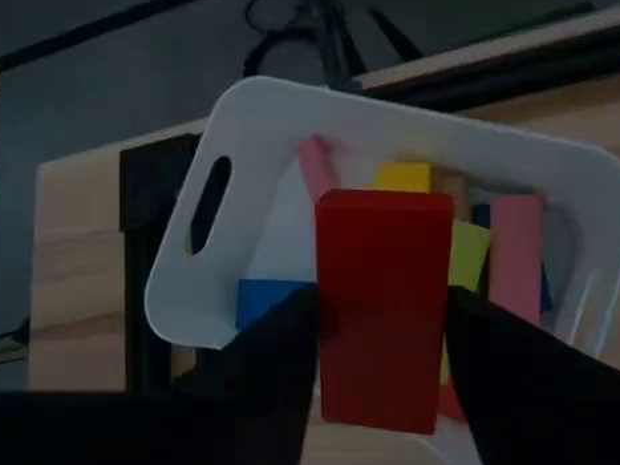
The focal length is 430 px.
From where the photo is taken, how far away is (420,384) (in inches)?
4.00

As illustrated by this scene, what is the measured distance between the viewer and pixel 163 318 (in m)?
0.228

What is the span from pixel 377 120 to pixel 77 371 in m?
0.284

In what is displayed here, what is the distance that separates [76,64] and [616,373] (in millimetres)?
2070

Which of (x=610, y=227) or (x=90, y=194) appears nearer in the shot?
(x=610, y=227)

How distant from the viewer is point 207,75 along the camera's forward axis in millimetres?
1511

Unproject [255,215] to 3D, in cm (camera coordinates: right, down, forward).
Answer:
(-3.3, -1.0, 26.9)

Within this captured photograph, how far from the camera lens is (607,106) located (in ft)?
0.759

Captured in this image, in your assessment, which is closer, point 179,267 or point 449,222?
point 449,222

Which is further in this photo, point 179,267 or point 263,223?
point 263,223

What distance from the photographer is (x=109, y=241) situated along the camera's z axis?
0.343 m

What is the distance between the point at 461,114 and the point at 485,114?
1.4 cm

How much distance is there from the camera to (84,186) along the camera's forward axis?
364 millimetres

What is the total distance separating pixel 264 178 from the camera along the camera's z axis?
0.265 m

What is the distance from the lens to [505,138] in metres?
0.178

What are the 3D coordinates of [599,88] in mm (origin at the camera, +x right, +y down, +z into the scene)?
(167, -84, 235)

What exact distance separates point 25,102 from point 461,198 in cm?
207.5

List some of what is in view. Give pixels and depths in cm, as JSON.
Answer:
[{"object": "bin", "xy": [235, 152], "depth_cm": 24.5}]
